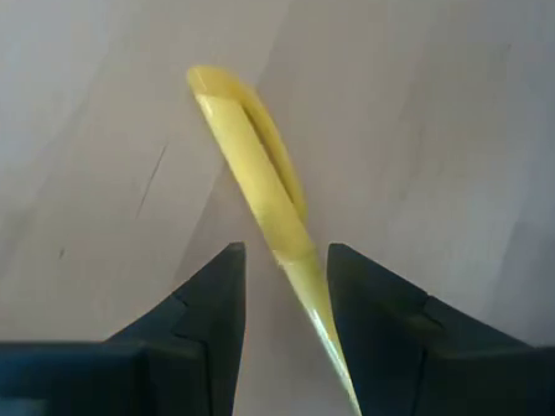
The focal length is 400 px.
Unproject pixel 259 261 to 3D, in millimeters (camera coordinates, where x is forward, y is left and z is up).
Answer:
(125, 6, -17)

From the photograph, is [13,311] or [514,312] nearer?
[13,311]

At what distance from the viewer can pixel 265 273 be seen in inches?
4.91

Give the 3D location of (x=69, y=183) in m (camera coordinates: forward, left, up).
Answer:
(0.122, 0.065, 0.008)

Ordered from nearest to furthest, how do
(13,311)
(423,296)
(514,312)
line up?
(423,296)
(13,311)
(514,312)

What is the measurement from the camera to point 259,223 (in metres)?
0.12

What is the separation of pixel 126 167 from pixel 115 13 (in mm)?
54

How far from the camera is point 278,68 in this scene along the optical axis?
135mm

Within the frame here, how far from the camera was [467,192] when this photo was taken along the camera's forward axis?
138 mm

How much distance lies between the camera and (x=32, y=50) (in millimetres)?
125

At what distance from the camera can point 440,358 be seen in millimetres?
58

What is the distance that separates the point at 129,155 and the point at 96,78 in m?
0.03

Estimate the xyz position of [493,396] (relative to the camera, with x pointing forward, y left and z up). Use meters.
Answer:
(0.048, -0.025, -0.022)

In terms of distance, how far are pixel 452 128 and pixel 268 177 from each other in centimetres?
6.8

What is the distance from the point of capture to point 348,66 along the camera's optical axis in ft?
0.46

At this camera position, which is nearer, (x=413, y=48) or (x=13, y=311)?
(x=13, y=311)

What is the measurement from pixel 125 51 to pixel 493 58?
0.13 meters

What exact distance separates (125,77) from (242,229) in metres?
0.06

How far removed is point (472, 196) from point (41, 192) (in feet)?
0.46

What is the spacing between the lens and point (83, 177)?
122mm

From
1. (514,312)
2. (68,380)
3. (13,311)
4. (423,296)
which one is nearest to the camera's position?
(68,380)

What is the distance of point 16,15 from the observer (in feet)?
0.41
